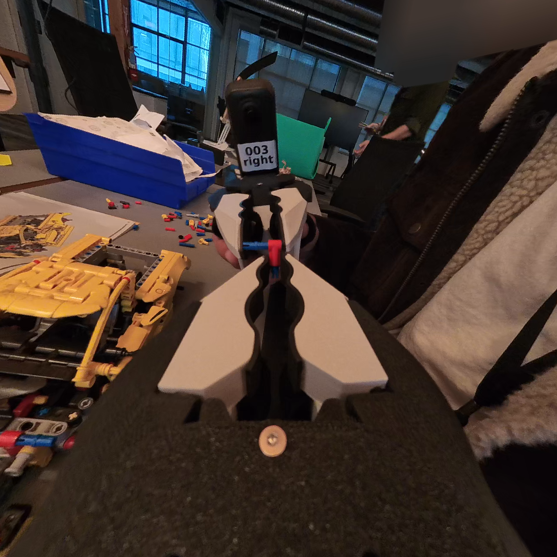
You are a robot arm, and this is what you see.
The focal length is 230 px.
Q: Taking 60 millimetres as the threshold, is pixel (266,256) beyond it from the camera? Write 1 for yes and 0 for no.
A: 1
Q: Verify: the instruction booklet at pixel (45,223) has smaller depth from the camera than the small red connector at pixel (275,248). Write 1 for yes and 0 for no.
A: 0
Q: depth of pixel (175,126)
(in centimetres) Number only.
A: 474.1
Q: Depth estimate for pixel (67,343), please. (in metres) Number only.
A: 0.162
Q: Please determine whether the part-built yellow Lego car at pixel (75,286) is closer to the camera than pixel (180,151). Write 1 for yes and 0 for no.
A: 1
